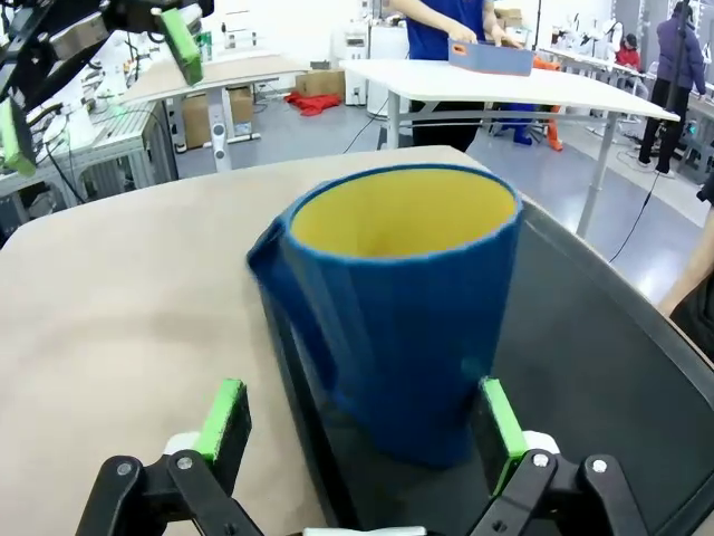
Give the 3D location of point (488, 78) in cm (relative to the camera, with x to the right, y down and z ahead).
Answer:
(38.2, -58.1, 104.6)

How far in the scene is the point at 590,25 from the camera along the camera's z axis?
4.08m

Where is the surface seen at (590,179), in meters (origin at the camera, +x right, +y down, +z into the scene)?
(1.771, -0.741, 2.659)

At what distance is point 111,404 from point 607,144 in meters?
1.89

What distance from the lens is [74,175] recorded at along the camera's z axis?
107.1 cm

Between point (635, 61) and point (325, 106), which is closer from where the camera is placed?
point (325, 106)

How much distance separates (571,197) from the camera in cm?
238.1

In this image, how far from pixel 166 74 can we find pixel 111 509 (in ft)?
5.54

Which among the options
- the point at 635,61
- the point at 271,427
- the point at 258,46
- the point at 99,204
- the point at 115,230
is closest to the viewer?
the point at 271,427

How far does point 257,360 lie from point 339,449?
3.13 inches

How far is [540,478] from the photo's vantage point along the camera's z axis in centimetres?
8.3

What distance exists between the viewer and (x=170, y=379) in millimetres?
223

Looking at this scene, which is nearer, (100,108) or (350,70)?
(350,70)

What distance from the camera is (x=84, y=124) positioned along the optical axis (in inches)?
42.18

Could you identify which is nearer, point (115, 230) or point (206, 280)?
point (206, 280)

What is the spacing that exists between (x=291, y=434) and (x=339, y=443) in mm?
26

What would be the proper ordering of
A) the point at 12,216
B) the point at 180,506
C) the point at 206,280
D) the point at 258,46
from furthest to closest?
the point at 258,46 → the point at 12,216 → the point at 206,280 → the point at 180,506

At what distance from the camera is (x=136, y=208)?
1.294ft

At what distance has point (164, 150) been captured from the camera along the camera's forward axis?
150.9 cm

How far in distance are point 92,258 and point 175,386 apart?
19.3 cm

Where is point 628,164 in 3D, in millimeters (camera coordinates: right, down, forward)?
(2509, -1037, 3051)

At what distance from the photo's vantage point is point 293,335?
25.2 centimetres

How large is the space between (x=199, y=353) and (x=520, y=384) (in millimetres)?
198
